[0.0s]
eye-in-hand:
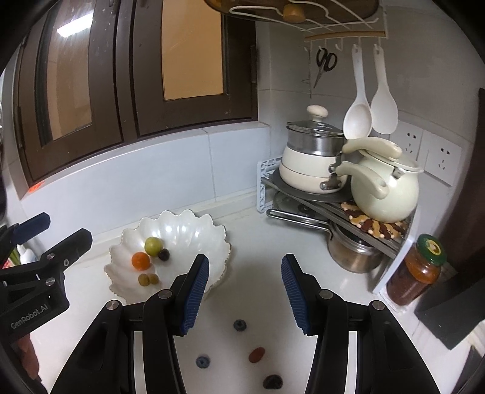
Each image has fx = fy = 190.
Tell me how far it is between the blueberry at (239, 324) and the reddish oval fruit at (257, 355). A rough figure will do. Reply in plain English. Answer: Roughly 7 centimetres in a straight line.
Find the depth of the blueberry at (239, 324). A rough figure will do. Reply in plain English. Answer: 28 centimetres.
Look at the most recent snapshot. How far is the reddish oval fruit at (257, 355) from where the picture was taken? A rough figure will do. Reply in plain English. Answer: It's about 23 centimetres away.
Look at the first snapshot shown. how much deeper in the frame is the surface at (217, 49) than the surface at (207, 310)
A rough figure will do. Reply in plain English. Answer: 8 centimetres farther.
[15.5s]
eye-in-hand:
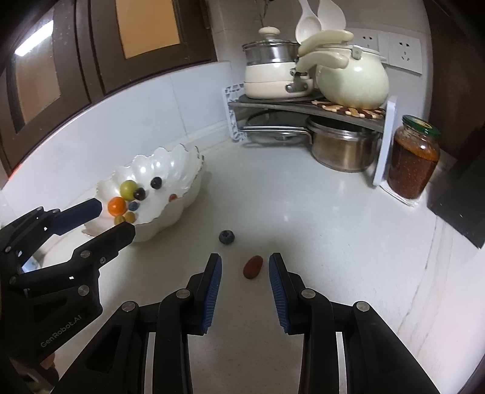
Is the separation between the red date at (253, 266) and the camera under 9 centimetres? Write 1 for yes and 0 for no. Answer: 0
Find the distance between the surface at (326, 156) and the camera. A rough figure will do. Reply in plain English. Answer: I'd estimate 35 centimetres.
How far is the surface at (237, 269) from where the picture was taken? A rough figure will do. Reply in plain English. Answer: Close to 23 centimetres.
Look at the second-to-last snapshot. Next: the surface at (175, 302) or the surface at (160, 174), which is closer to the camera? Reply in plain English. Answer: It's the surface at (175, 302).
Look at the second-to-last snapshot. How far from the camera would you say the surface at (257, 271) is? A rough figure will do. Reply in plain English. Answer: Looks like 39 centimetres.
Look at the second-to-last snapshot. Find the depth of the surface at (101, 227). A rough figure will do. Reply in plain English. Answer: The depth is 40 centimetres.
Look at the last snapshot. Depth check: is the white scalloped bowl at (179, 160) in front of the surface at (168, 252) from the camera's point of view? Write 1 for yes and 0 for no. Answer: 0
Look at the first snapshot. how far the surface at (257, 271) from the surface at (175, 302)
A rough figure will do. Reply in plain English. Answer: approx 34 centimetres
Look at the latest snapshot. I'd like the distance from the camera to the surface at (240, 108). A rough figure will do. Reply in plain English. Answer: About 47 centimetres.
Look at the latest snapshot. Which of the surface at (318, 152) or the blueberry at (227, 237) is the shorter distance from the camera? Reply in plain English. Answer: The blueberry at (227, 237) is nearer.
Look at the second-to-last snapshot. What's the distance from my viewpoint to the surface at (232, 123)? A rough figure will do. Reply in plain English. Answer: The depth is 51 centimetres.
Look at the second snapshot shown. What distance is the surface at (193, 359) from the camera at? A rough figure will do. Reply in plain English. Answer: 15 centimetres from the camera.
